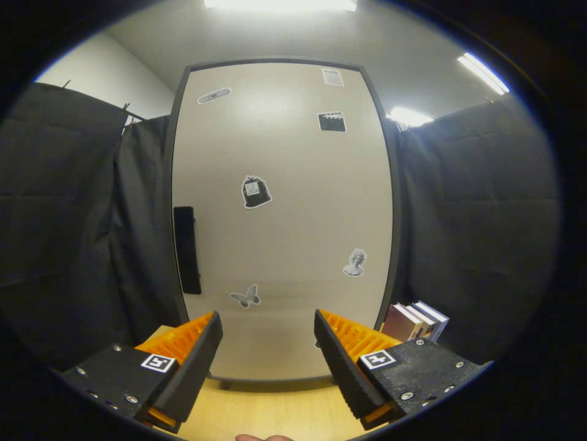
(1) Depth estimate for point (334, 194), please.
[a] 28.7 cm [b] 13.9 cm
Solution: a
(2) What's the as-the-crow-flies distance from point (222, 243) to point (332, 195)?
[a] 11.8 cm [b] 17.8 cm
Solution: b
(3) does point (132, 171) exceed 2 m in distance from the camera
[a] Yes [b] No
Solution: b
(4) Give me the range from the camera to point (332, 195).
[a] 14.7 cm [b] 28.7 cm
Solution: b
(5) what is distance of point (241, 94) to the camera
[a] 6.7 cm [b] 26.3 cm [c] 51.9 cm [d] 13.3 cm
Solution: b
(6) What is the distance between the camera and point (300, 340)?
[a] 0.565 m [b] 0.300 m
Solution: b
